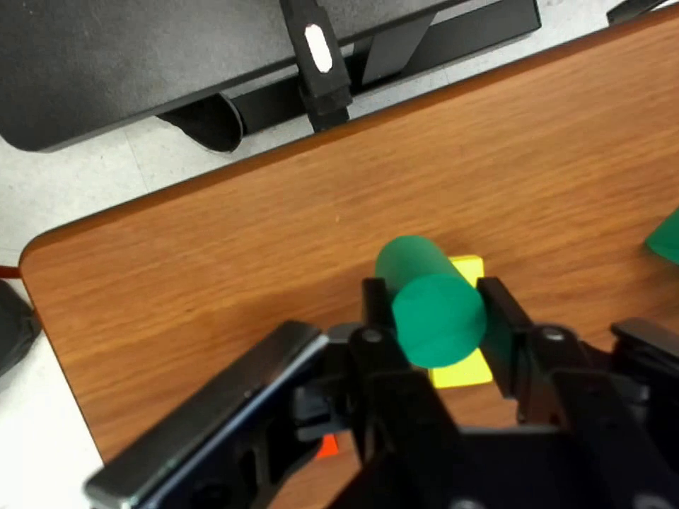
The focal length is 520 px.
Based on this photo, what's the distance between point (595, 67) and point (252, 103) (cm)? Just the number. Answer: 80.4
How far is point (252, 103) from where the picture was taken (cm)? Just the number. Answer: 96.8
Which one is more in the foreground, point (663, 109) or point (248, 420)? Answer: point (248, 420)
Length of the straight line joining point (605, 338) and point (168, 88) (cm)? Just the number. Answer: 24.9
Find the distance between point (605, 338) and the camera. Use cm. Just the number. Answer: 25.8
